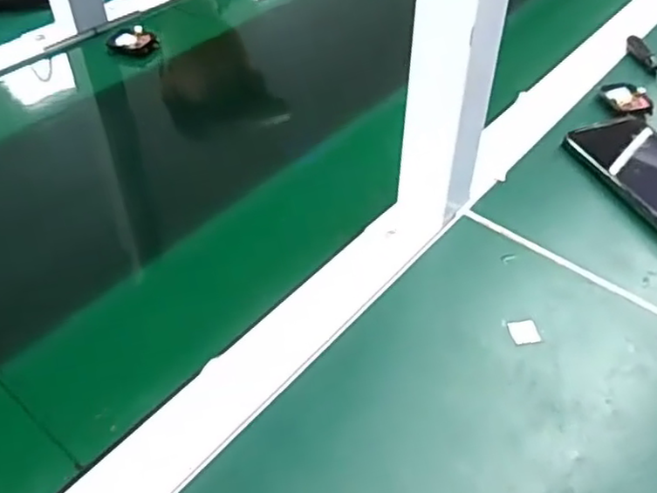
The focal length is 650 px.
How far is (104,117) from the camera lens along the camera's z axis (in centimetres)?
74.3

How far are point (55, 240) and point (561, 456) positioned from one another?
701 millimetres

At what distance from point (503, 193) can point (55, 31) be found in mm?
486

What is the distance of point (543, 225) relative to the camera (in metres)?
0.472

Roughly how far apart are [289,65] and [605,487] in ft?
3.691

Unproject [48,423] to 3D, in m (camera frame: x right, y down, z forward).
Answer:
(-0.155, 0.097, 0.366)

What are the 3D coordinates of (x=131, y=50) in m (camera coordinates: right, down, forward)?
(-0.198, -0.200, 0.647)

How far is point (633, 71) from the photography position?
0.626 metres

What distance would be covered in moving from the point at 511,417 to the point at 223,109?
1.032 metres

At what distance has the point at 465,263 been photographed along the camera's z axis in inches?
17.39

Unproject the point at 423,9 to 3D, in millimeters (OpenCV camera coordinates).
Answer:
(56, -139, 370)

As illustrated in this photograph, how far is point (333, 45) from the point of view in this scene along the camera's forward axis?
51.70 inches

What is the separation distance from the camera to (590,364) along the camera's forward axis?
1.277ft

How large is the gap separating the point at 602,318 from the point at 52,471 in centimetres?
33.3

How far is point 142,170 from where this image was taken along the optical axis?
834 millimetres

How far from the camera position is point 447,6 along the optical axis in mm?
359

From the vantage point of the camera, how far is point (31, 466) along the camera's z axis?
35.1 cm
